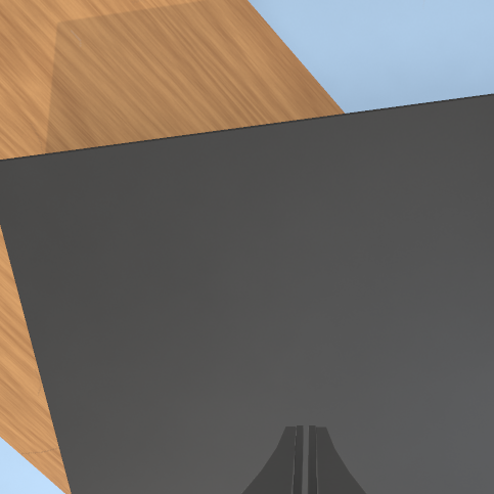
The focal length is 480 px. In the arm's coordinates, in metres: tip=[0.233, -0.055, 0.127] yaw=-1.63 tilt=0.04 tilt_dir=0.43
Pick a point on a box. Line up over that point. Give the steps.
Box: pixel (322, 304)
Where the gripper would land: (311, 332)
Gap right in the picture: about 0.005 m
Gap up in the picture: about 0.012 m
Picture right, in the arm's axes = (cos(yaw), sin(yaw)) = (cos(-1.63), sin(-1.63)) = (-0.059, -0.998)
Picture up, in the arm's axes = (-sin(yaw), cos(yaw)) = (0.998, -0.059)
Move = gap right * picture right + gap up * picture up = 0.005 * (-0.059, -0.998) + 0.012 * (0.998, -0.059) = (0.012, -0.006) m
New position = tip + move = (0.233, -0.055) + (0.012, -0.006) = (0.245, -0.061) m
Distance to move = sqrt(0.012^2 + (-0.006)^2) = 0.013 m
Lined up to begin with (within 0.02 m)? 0.013 < 0.02, so yes
